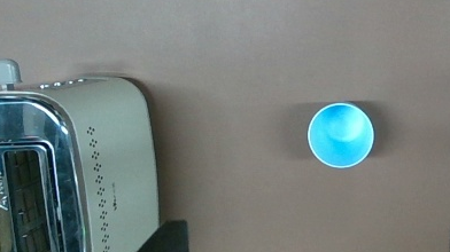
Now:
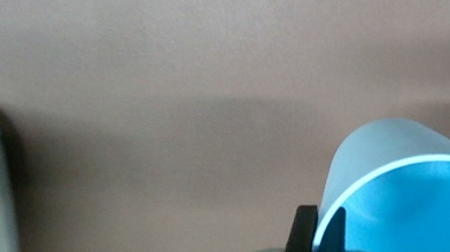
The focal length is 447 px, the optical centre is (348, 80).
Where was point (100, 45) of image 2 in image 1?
[195, 45]
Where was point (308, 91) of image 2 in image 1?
[305, 63]
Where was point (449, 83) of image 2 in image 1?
[379, 54]
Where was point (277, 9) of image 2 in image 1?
[287, 21]
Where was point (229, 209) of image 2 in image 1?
[266, 130]
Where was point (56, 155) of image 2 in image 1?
[173, 106]
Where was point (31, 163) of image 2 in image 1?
[159, 111]
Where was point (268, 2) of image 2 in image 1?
[282, 18]
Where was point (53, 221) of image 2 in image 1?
[171, 143]
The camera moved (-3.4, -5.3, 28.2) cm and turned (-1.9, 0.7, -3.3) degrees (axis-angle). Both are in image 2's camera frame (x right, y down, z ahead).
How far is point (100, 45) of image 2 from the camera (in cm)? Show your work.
Match in image 1: (195, 45)
Lens distortion: small
With the camera's turn undone = (195, 45) rotated by (1.9, -0.7, 3.3) degrees = (191, 21)
Shift in x = 191 - 100 = 91 px
Pixels from centre = 191 - 348 = -157 px
Depth = (focal length * move right - pixels from centre * move ahead) / shift = (447 * (-3.4) - (-157) * 28.2) / 91 = (-1519.8 - (-4427.4)) / 91 = 2907.6 / 91 = 32.0 cm
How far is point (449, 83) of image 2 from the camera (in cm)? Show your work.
Match in image 1: (379, 54)
Lens distortion: small
With the camera's turn undone = (379, 54) rotated by (1.9, -0.7, 3.3) degrees = (375, 41)
Shift in x = 375 - 449 = -74 px
Pixels from centre = 375 - 348 = 27 px
Depth = (focal length * move right - pixels from centre * move ahead) / shift = (447 * (-3.4) - 27 * 28.2) / (-74) = (-1519.8 - 761.4) / (-74) = -2281.2 / (-74) = 30.8 cm
